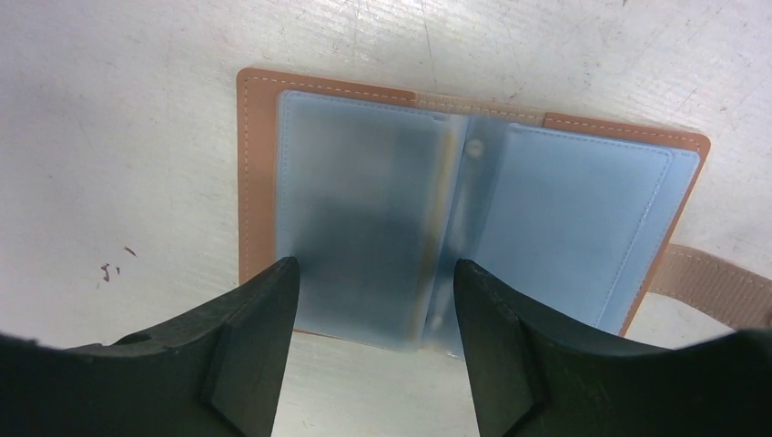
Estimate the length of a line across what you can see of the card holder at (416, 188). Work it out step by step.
True size: about 13.6 cm
Edges: (276, 210), (651, 261)
Apparent size = sqrt((651 - 276)^2 + (261 - 210)^2) = 378 px
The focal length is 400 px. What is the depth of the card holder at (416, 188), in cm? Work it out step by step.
Depth = focal length * true size / apparent size = 400 * 13.6 / 378 = 14.4 cm
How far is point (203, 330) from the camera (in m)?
0.08
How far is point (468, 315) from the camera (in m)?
0.12
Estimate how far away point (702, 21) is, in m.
0.12
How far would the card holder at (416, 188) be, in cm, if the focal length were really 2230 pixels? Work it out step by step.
Depth = focal length * true size / apparent size = 2230 * 13.6 / 378 = 80.2 cm
